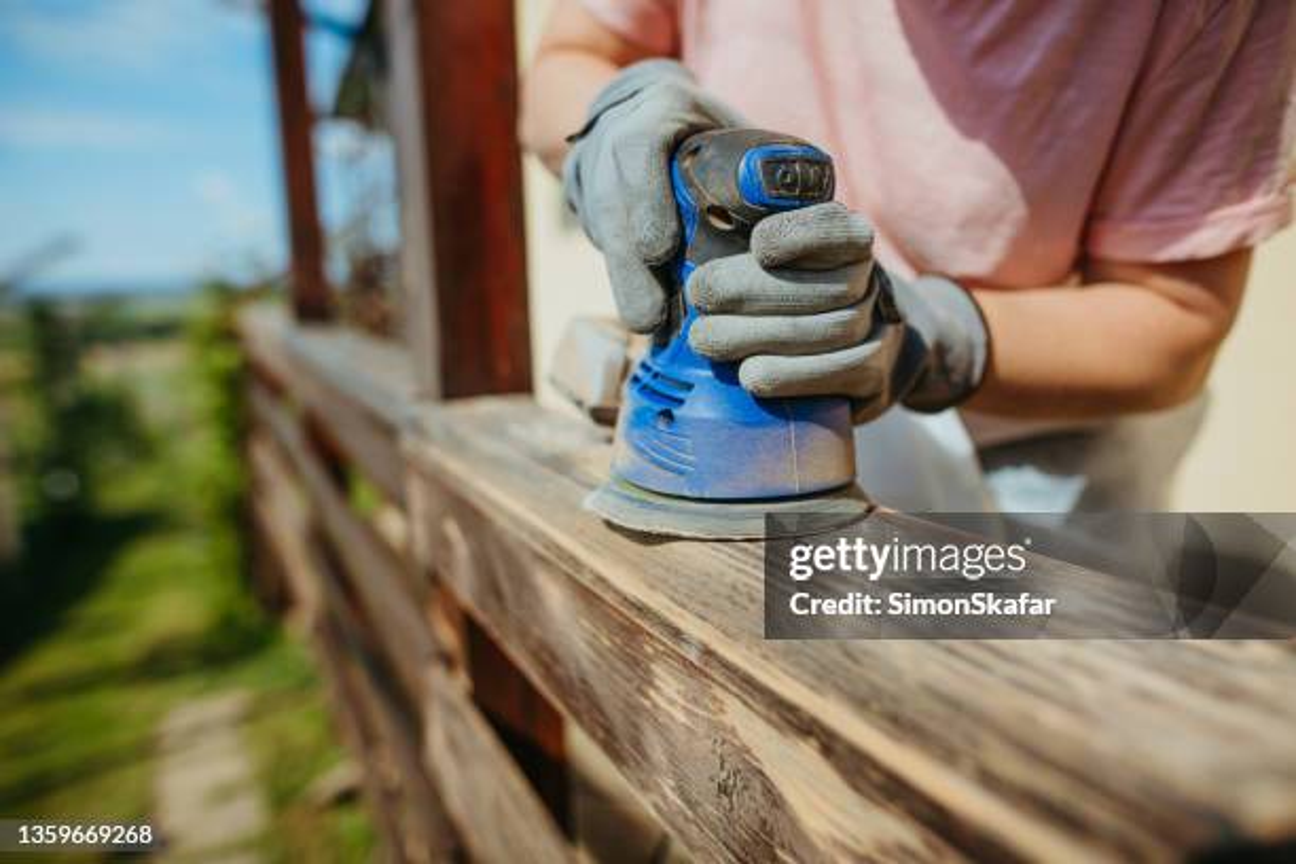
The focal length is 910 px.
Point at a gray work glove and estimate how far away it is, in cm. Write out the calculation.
Position in the image: (837, 318)
Edges: (693, 276), (983, 363)
Apparent span = √((983 − 693)² + (363 − 276)²) = 303 px
Real span ≈ 13.1 cm
Depth = focal length × real span / apparent span = 910 × 13.1 / 303 = 39.3 cm
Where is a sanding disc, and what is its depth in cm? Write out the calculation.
Position in the image: (725, 513)
Edges: (585, 507), (865, 515)
Apparent span = √((865 − 585)² + (515 − 507)²) = 280 px
Real span ≈ 12.5 cm
Depth = focal length × real span / apparent span = 910 × 12.5 / 280 = 40.6 cm
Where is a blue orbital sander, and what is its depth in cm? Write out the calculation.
Position in the image: (704, 401)
Edges: (721, 536), (738, 130)
Apparent span = √((738 − 721)² + (536 − 130)²) = 406 px
Real span ≈ 18.1 cm
Depth = focal length × real span / apparent span = 910 × 18.1 / 406 = 40.6 cm
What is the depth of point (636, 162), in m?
0.404
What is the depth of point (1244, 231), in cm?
53.0
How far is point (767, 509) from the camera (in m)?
0.404
